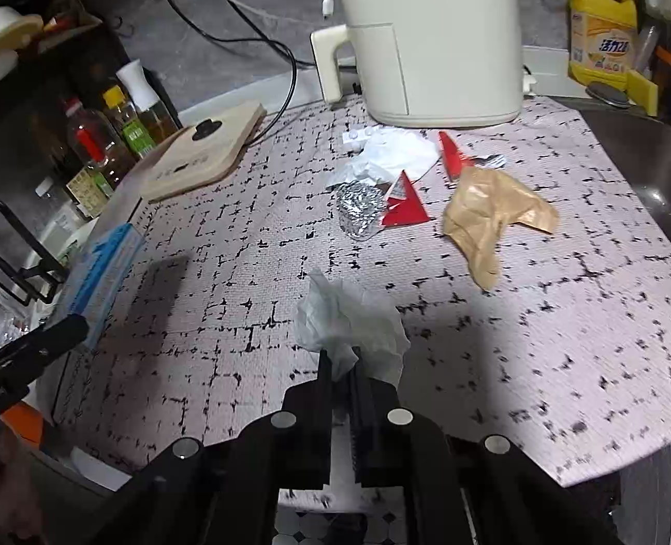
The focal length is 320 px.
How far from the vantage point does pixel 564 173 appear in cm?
24.1

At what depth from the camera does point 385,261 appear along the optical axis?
238 millimetres

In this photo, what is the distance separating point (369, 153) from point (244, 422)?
0.273 metres

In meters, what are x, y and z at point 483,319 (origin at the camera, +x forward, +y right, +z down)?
(0.188, 0.096, 0.030)

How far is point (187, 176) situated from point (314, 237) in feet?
0.741

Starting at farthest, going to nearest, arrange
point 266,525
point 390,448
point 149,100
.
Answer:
point 149,100 → point 390,448 → point 266,525

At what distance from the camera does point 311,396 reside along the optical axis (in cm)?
8.5

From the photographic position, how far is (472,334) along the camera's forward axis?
184 millimetres

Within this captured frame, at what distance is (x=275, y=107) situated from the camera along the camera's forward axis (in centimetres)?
51.0

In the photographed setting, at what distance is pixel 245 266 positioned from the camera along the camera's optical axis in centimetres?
27.0

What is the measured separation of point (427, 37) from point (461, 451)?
32.8 cm

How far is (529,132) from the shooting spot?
287 millimetres

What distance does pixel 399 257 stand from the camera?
0.777 ft

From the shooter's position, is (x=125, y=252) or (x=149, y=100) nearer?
(x=125, y=252)

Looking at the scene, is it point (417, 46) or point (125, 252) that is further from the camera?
point (417, 46)

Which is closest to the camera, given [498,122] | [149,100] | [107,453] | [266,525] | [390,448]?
[266,525]

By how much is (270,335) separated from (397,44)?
29.7cm

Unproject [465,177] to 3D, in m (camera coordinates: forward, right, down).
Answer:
(0.195, 0.087, -0.064)

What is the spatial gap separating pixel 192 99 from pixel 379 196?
0.512m

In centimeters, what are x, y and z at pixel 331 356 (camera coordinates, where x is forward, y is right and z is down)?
(11.4, -0.2, 3.1)

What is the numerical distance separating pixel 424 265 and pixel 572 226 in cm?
13.6

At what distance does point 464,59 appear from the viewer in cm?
24.7

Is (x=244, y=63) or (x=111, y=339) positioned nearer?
(x=111, y=339)
